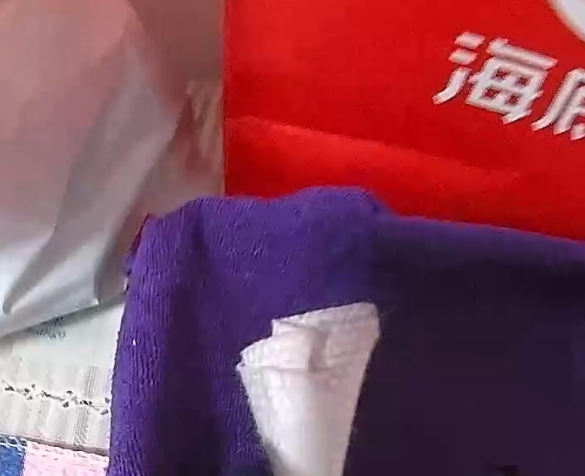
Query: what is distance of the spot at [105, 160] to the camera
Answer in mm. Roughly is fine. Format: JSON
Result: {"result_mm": 156}
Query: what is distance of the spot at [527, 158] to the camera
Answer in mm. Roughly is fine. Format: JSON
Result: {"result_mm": 163}
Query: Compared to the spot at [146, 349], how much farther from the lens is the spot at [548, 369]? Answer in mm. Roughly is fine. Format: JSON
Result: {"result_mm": 40}
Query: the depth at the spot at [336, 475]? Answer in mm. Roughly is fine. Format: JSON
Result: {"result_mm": 128}
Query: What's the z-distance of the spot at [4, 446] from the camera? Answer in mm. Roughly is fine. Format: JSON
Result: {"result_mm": 146}
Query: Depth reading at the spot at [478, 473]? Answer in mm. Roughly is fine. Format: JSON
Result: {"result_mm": 153}
